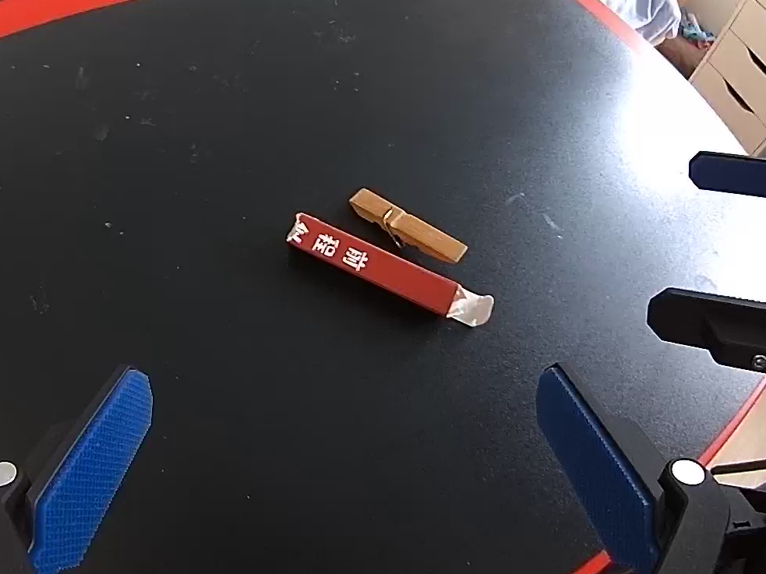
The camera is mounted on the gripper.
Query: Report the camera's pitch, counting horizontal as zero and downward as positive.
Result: 61°
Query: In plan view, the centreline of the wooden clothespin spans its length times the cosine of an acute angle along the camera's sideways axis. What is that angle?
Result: 36°
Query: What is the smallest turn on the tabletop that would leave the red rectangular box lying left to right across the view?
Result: 18°
